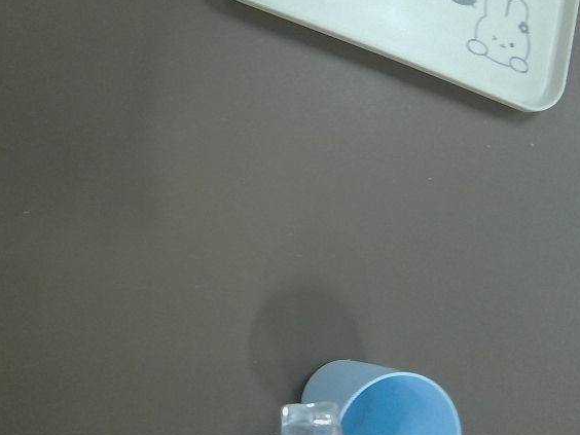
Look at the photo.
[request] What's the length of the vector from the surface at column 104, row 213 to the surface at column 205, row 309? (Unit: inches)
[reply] 3.5 in
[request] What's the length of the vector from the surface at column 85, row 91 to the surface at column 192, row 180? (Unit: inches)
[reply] 3.4 in
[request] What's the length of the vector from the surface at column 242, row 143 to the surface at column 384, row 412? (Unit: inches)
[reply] 8.0 in
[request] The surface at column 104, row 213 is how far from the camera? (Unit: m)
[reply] 0.298 m
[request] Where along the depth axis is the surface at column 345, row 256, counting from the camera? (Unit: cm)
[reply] 34.3 cm
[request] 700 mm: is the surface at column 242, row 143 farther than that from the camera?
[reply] no
